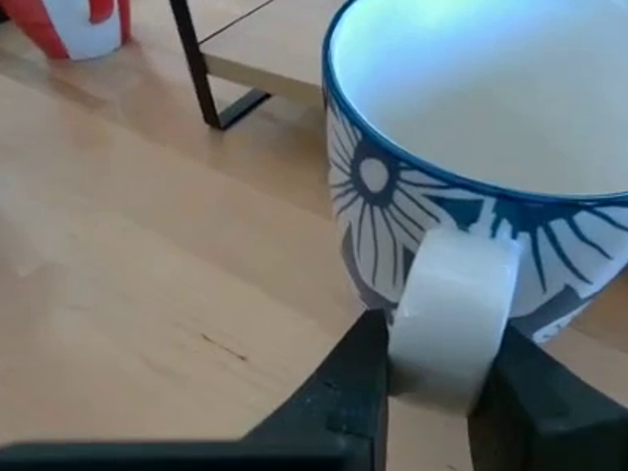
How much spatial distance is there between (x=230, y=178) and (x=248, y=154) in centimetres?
2.0

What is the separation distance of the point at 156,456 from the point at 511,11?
130mm

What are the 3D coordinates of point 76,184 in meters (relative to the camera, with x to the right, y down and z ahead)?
(-0.118, -0.025, 0.271)

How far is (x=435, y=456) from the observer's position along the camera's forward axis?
0.511 ft

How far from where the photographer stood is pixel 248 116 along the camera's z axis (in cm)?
29.6

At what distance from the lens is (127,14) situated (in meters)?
0.36

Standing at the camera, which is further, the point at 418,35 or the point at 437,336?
the point at 418,35

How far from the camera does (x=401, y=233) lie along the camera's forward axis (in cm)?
10.2

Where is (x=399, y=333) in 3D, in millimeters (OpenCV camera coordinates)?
(14, 16, 83)

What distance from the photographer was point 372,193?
104 mm

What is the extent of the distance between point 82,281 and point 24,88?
0.18 m

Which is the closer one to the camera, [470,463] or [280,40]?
[470,463]

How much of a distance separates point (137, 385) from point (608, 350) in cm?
16.9

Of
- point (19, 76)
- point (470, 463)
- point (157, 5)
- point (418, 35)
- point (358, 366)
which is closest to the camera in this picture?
point (358, 366)

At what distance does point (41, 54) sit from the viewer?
0.37 meters

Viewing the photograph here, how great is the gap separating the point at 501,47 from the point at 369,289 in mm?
70

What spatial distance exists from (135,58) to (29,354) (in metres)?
0.23

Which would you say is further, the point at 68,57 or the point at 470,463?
the point at 68,57

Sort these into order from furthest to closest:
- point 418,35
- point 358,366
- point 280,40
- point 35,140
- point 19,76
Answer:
point 19,76 → point 35,140 → point 280,40 → point 418,35 → point 358,366

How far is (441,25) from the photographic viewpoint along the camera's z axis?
0.415 ft

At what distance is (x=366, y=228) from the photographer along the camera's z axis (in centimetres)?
11.2

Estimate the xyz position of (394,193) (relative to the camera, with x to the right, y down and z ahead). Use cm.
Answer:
(1.6, -0.8, 9.8)

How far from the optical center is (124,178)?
0.884ft
